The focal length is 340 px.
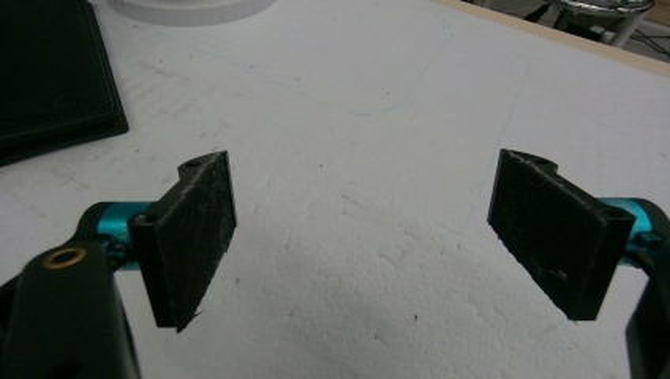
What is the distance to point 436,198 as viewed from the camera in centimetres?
19.2

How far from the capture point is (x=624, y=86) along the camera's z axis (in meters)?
0.273

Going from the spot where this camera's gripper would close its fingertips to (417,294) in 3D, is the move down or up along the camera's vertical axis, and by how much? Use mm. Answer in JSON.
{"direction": "down", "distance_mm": 42}

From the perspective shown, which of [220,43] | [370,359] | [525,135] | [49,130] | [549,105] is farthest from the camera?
[220,43]

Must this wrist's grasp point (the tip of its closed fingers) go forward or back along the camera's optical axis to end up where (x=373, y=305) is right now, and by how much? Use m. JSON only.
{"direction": "forward", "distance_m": 0.040}

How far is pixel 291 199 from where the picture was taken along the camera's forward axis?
0.186 meters

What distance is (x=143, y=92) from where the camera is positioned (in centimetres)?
23.4

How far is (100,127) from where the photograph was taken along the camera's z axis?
20.2 cm

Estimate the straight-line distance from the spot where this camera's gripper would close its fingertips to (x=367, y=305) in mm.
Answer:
60

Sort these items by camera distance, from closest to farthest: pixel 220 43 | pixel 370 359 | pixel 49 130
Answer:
pixel 370 359 < pixel 49 130 < pixel 220 43

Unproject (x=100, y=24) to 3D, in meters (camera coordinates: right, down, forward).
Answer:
(-0.197, -0.139, 0.287)

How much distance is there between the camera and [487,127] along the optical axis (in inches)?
9.13

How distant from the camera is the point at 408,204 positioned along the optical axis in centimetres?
18.8

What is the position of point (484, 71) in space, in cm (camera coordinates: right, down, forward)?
(11.9, -9.4, 27.3)

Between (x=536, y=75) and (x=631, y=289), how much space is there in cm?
18.0

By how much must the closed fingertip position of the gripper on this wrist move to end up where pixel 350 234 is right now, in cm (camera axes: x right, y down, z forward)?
(-0.1, 1.7, 6.2)

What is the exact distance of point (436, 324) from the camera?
0.488 ft

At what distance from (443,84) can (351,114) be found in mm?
82

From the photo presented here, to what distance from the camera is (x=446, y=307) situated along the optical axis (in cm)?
15.4

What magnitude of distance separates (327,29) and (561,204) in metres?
0.271

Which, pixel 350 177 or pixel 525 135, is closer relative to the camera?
pixel 350 177

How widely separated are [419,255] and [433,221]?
2.3 cm

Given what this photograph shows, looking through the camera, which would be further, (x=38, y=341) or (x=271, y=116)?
(x=271, y=116)

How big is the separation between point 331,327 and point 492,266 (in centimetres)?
8.4

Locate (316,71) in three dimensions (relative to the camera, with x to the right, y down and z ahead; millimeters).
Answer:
(-14, -89, 261)

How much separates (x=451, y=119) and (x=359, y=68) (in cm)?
8.2

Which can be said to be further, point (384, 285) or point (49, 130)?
point (49, 130)
